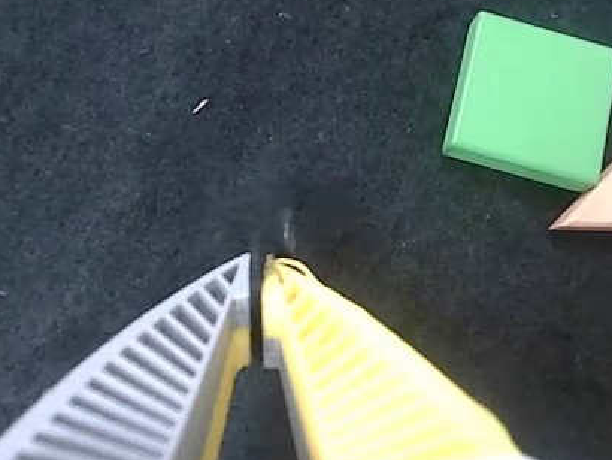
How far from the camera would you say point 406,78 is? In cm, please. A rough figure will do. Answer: 16
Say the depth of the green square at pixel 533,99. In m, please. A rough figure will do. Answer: 0.15
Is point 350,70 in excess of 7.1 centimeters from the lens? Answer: yes
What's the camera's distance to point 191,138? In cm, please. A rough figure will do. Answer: 16
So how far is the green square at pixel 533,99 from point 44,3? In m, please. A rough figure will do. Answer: 0.12
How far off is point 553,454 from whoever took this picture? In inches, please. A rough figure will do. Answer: 6
